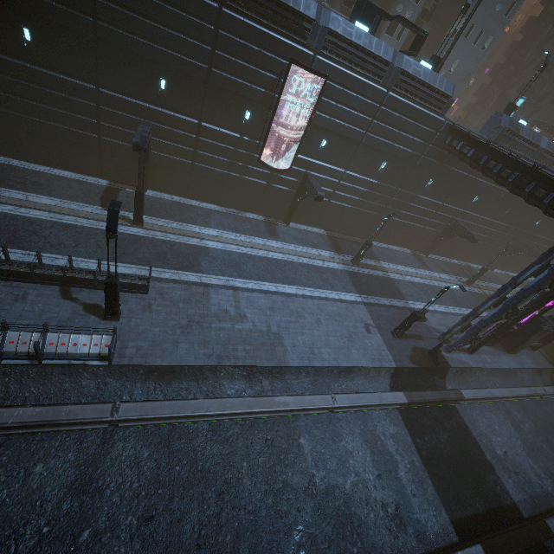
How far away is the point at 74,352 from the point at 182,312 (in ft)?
15.7

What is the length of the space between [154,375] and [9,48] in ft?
62.2

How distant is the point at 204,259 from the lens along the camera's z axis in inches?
710

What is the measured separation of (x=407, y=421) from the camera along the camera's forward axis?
16047mm

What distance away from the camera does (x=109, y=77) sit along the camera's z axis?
16.4 metres

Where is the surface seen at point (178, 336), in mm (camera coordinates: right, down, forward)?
(-4758, 2871, 13414)

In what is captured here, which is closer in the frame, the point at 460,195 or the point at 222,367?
the point at 222,367

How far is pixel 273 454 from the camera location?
40.1ft

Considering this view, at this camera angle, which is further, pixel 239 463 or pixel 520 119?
pixel 520 119

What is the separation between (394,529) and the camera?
11820 millimetres

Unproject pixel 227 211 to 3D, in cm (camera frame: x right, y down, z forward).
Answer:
(-418, -549, 2327)

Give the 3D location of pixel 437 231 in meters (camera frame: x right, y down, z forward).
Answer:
(17.68, -5.00, 30.50)

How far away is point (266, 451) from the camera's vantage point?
40.0 feet

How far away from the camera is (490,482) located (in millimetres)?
15133

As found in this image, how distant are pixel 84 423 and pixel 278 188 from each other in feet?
64.5

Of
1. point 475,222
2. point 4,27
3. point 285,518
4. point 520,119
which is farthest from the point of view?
point 475,222

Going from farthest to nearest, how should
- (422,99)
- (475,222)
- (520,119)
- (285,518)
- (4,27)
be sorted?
(475,222) → (520,119) → (422,99) → (4,27) → (285,518)

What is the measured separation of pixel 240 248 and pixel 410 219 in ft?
61.7

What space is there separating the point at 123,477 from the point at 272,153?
20643 millimetres

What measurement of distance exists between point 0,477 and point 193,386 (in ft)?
21.2

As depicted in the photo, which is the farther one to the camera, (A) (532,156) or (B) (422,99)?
(A) (532,156)

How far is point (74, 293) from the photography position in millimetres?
13016

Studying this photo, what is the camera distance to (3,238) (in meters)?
13.8
